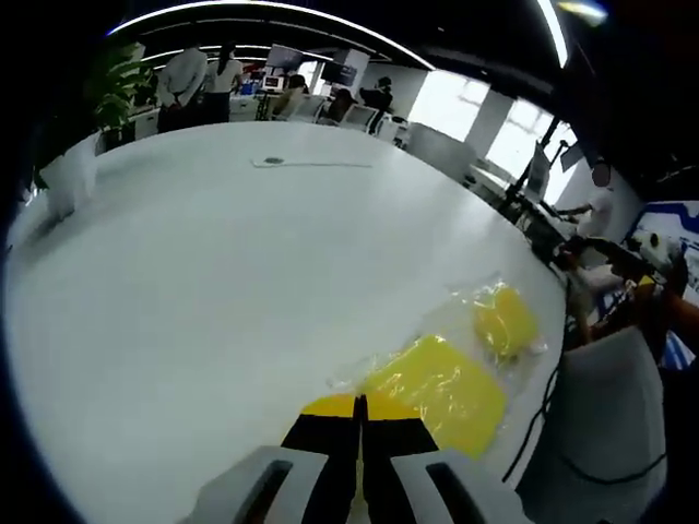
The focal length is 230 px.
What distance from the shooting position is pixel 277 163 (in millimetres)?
381

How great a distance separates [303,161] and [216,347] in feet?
1.380

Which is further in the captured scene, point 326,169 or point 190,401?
point 326,169

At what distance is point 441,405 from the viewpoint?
132 mm

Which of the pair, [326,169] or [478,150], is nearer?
[326,169]

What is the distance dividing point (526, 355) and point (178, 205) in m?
0.488

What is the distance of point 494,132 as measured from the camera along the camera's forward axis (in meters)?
3.231

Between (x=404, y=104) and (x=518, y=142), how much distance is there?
9.449 feet

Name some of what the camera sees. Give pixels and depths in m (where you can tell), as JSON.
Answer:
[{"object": "flat square block", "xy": [442, 388], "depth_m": 0.140}, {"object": "grey chair", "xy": [595, 426]}, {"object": "potted plant", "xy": [76, 164]}, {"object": "round block", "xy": [505, 320], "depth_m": 0.196}]

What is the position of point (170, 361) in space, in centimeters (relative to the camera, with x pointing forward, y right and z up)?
(11.2, -13.2, -5.2)

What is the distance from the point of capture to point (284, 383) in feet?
0.447

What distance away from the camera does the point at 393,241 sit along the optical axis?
0.972 feet

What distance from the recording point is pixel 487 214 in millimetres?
603

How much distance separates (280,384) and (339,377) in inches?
1.63

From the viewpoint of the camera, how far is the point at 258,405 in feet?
0.393

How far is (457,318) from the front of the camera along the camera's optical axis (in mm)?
233

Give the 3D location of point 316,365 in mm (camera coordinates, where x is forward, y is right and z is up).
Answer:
(153, -32, -55)
